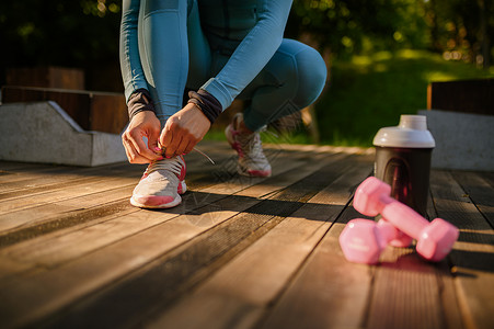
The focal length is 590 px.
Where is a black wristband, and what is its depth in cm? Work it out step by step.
Pixel: (206, 103)
Endpoints: (190, 91), (219, 114)
Size in the image = √((219 − 190)² + (114 − 91)²) = 37 px
Real size ≈ 7.4 cm
Distance from the camera = focal length × real size / size in the image = 590 × 7.4 / 37 = 118.0 cm
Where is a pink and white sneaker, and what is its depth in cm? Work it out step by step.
Pixel: (248, 150)
Endpoints: (232, 120), (261, 176)
Size in the image = √((261 − 232)² + (176 − 120)²) = 63 px
Real size ≈ 18.0 cm
Distance from the camera = focal length × real size / size in the image = 590 × 18.0 / 63 = 168.6 cm
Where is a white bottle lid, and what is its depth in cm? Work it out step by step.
Pixel: (406, 134)
Endpoints: (374, 137), (429, 132)
Size in the image = √((429 − 374)² + (137 − 132)²) = 55 px
Real size ≈ 9.8 cm
Distance from the camera = focal length × real size / size in the image = 590 × 9.8 / 55 = 105.1 cm
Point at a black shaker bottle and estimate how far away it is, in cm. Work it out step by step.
Pixel: (405, 160)
Endpoints: (401, 115), (415, 211)
Size in the image = √((415 − 401)² + (211 − 115)²) = 97 px
Real size ≈ 17.0 cm
Distance from the camera = focal length × real size / size in the image = 590 × 17.0 / 97 = 103.4 cm
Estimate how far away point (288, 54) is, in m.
1.528
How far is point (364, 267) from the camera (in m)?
0.927
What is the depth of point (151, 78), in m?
1.262
